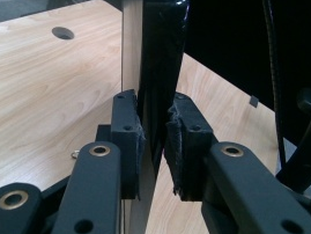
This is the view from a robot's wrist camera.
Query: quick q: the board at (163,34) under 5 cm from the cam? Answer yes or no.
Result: no
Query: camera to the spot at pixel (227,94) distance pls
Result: about 64 cm
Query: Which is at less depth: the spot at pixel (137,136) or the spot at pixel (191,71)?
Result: the spot at pixel (137,136)
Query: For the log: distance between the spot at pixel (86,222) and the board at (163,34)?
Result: about 5 cm
